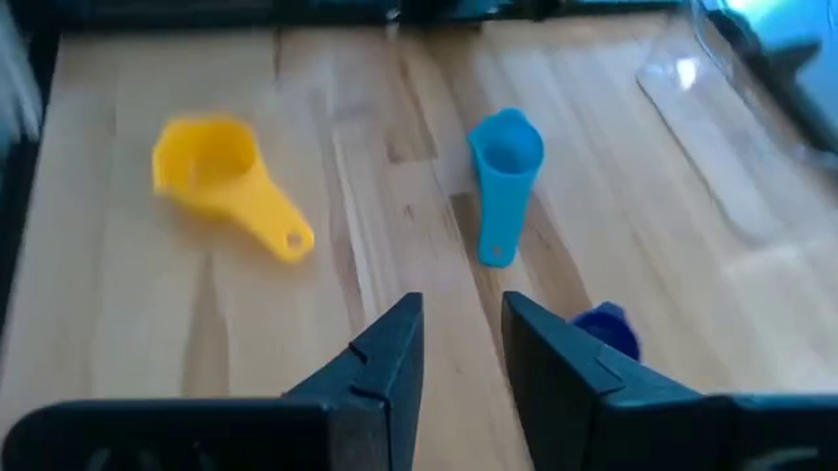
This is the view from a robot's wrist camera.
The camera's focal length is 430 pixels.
Are you pointing at the teal cup at [504, 170] closely enough that the miss is under 26 millimeters? (yes/no)
No
left or right of the gripper, the purple cup at [605, 326]? Tell me briefly.
right
Teleop check: in the wrist view, should I jog up or down to line up with the purple cup at [605, 326], and how far, in millimetres? Tell me briefly.
Move 117 millimeters down.
Find the depth of the purple cup at [605, 326]. I need it in millimetres. Tell me briefly.
Somewhere near 314 millimeters.
